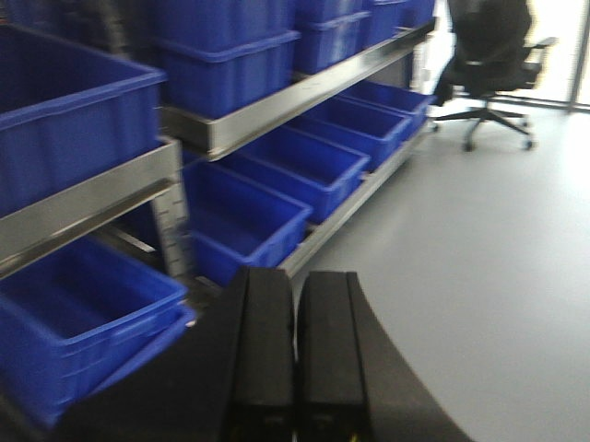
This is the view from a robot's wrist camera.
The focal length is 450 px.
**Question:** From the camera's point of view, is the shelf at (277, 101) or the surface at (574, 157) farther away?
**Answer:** The surface at (574, 157).

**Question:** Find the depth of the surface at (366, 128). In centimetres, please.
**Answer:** 226.9 centimetres.

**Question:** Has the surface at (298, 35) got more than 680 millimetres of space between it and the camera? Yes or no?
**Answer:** Yes.

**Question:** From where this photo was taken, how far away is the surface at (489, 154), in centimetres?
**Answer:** 267.6 centimetres.

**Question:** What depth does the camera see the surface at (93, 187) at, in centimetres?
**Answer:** 80.9 centimetres.

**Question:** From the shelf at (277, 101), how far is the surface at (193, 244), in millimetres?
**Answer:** 447 millimetres.

